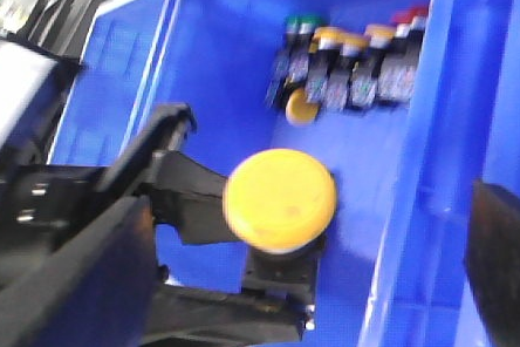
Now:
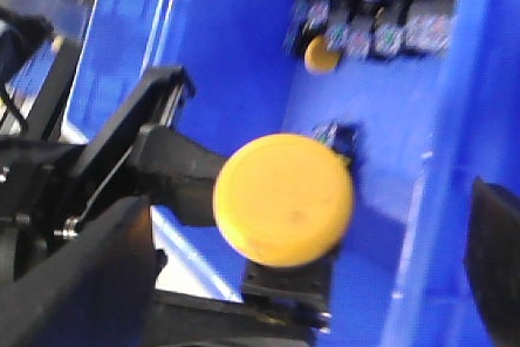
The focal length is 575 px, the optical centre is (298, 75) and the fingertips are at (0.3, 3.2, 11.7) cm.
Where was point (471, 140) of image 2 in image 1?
[432, 166]
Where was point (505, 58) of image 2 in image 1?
[460, 98]
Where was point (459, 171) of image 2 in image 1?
[423, 192]
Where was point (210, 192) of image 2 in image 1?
[215, 203]
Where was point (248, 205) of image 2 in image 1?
[254, 201]
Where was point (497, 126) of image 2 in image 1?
[454, 154]
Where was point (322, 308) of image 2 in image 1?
[309, 301]
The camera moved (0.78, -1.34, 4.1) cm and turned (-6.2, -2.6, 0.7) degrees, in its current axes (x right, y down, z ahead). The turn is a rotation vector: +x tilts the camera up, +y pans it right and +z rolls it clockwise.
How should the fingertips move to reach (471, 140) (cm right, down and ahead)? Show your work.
Match in image 1: (432, 166)
Lens distortion: small
Without the rotation = (432, 166) rotated by (6.2, 2.6, -0.7) degrees = (459, 102)
Parallax in y = 102 − 140 = -38 px
Pixels from centre = 102 − 75 = 27 px
Depth = (focal length × move down − pixels from centre × move ahead) ÷ parallax = (575 × (-1.34) − 27 × 4.1) ÷ (-38) = (-770.5 − 110.7) ÷ (-38) = -881.2 ÷ (-38) = 23.2 cm
Right of the camera = (x − centre x) × depth ÷ focal length = (471 − 298) × 23.2 ÷ 575 = 7.0 cm
Down from the camera = (y − centre y) × depth ÷ focal length = (140 − 75) × 23.2 ÷ 575 = 2.6 cm
From the fingertips = (right, down, depth) − fingertips = (7.0, 2.6, 23.2) − (0.3, 3.2, 11.7) = (6.7, -0.6, 11.5) cm
Would the fingertips close on that exact spot? no
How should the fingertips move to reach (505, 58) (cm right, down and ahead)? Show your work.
Match in image 1: (460, 98)
Lens distortion: small
Without the rotation = (460, 98) rotated by (6.2, 2.6, -0.7) degrees = (489, 33)
Parallax in y = 33 − 58 = -25 px
Pixels from centre = 33 − 75 = -42 px
Depth = (focal length × move down − pixels from centre × move ahead) ÷ parallax = (575 × (-1.34) − (-42) × 4.1) ÷ (-25) = (-770.5 − (-172.2)) ÷ (-25) = -598.3 ÷ (-25) = 23.9 cm
Right of the camera = (x − centre x) × depth ÷ focal length = (505 − 298) × 23.9 ÷ 575 = 8.6 cm
Down from the camera = (y − centre y) × depth ÷ focal length = (58 − 75) × 23.9 ÷ 575 = -0.7 cm
From the fingertips = (right, down, depth) − fingertips = (8.6, -0.7, 23.9) − (0.3, 3.2, 11.7) = (8.3, -3.9, 12.2) cm
Would the fingertips close on that exact spot? no
